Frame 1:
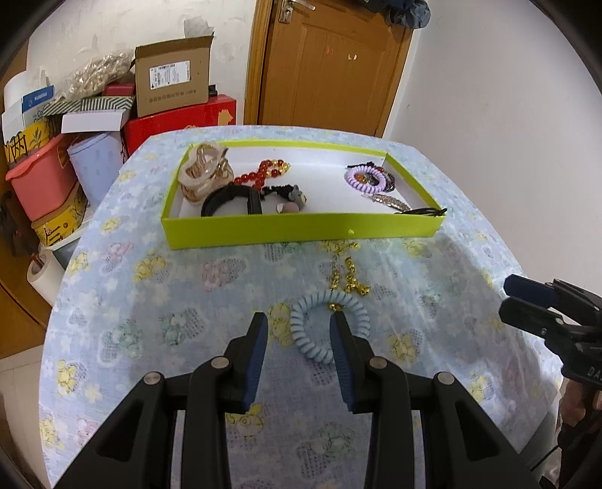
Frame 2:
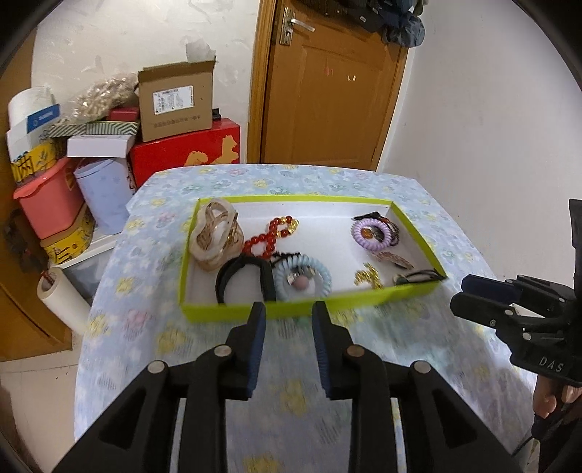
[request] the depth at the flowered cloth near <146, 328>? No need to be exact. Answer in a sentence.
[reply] The distance between the lens and the flowered cloth near <146, 328> is 0.17m.
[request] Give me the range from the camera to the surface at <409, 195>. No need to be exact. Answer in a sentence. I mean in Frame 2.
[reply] The surface at <409, 195> has a depth from the camera of 0.41m.
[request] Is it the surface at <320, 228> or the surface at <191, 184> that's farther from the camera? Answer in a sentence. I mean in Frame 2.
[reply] Measured from the camera, the farther of the surface at <320, 228> and the surface at <191, 184> is the surface at <191, 184>.
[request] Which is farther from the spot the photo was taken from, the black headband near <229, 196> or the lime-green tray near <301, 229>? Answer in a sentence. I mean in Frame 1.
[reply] Depth comparison of the black headband near <229, 196> and the lime-green tray near <301, 229>: the farther is the black headband.
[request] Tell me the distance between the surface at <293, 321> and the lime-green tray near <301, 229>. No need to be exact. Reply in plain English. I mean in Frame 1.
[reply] Straight-line distance, the surface at <293, 321> to the lime-green tray near <301, 229>: 0.08m.
